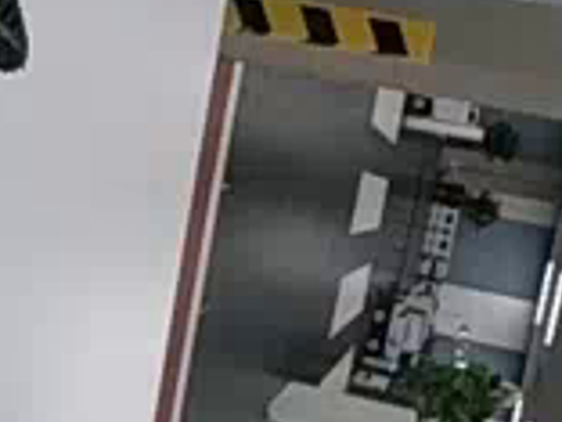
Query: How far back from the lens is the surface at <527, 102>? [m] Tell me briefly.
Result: Somewhere near 2.45 m.
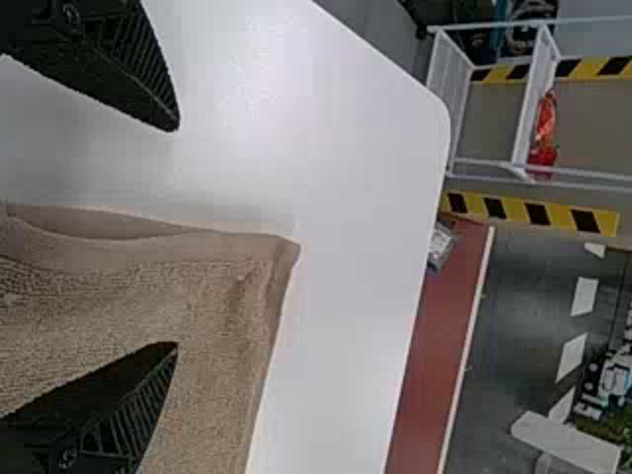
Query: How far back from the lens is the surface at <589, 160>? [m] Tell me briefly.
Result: Somewhere near 1.64 m.
